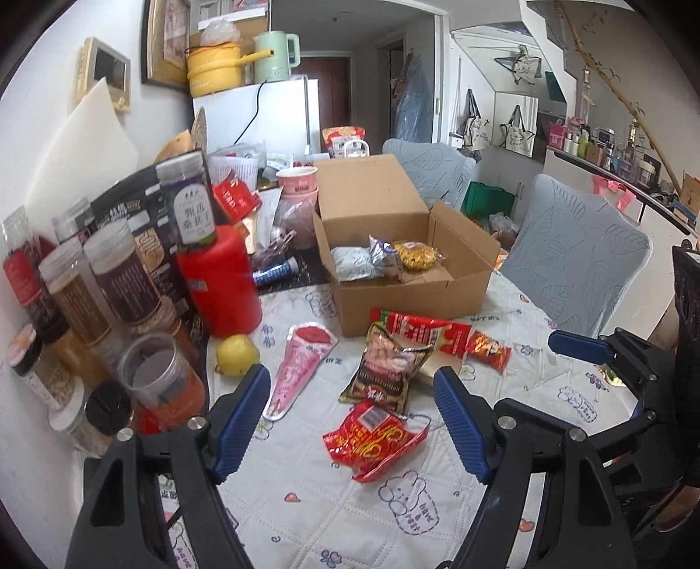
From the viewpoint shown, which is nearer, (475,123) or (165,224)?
(165,224)

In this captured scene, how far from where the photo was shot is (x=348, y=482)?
0.736ft

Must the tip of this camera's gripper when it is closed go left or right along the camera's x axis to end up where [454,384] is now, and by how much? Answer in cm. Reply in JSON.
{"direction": "right", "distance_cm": 4.2}

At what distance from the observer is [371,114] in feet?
9.173

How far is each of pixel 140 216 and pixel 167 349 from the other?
0.684 ft

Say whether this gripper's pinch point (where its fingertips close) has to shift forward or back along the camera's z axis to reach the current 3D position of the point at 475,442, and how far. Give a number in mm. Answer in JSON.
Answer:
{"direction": "back", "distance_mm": 62}

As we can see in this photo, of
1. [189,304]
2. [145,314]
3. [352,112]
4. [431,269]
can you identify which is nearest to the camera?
[145,314]

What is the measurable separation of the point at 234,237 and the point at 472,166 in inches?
25.53

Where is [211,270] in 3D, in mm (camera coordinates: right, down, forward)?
(-170, -32, 302)

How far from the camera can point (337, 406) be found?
0.297m

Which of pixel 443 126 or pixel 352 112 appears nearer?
pixel 443 126

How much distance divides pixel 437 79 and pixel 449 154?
138.6 centimetres

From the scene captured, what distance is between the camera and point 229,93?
28.78 inches

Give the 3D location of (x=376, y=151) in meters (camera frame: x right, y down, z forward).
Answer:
(0.345, -1.800, 2.977)

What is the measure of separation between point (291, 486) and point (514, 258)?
833 mm

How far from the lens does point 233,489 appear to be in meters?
0.208

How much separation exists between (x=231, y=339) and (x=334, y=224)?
0.305m

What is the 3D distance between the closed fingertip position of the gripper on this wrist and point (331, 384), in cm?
20.5

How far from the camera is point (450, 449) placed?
24.6cm

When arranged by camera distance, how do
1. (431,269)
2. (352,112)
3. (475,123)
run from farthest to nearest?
(352,112) > (475,123) > (431,269)

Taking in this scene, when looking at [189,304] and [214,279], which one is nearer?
[214,279]

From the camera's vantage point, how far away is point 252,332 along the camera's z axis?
39.3cm

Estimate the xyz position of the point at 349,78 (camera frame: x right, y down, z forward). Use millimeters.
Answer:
(16, -3110, 2898)

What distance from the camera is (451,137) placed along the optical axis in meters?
1.724

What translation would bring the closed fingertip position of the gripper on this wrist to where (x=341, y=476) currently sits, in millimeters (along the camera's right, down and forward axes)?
(-8, 149, 99)

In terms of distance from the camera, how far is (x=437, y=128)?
1.682 meters

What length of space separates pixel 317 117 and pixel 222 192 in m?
0.646
